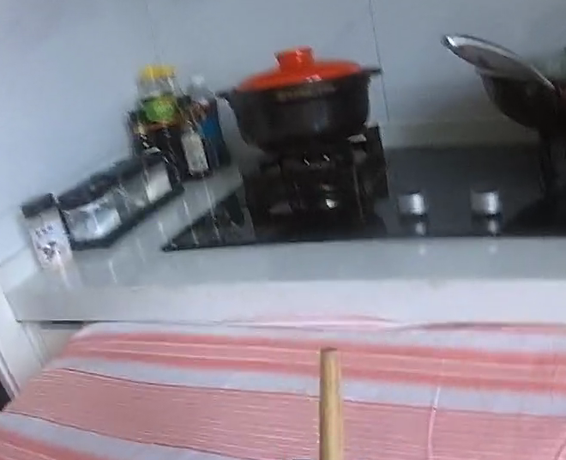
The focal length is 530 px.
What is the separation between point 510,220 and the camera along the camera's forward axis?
563mm

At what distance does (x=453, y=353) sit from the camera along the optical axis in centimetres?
45.2

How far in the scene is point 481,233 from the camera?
549 millimetres

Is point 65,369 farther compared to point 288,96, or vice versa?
point 288,96

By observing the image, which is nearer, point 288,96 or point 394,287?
point 394,287

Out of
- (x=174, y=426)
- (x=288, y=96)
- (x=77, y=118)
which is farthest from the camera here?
(x=77, y=118)

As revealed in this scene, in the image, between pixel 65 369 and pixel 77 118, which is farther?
pixel 77 118

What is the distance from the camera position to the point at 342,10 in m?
0.960

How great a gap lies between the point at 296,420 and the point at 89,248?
0.508m

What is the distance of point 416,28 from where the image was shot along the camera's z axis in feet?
3.031

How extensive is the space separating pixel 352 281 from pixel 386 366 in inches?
3.73

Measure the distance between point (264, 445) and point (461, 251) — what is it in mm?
284

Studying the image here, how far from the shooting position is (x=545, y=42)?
2.758 feet

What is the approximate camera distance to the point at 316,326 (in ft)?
1.767

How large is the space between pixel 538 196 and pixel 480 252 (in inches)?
6.89

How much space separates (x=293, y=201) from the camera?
0.745 meters

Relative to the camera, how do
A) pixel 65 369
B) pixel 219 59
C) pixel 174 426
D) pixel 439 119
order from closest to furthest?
pixel 174 426
pixel 65 369
pixel 439 119
pixel 219 59

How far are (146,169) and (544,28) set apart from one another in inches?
29.77

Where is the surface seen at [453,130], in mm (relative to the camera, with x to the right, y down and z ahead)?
(320, -201, 967)

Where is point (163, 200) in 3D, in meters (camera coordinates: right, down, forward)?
(-0.216, -0.058, 0.943)

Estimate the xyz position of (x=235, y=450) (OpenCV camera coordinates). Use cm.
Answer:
(-4.0, 17.5, 39.4)

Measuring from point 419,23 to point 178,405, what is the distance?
796 millimetres

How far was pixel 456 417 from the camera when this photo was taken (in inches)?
14.76
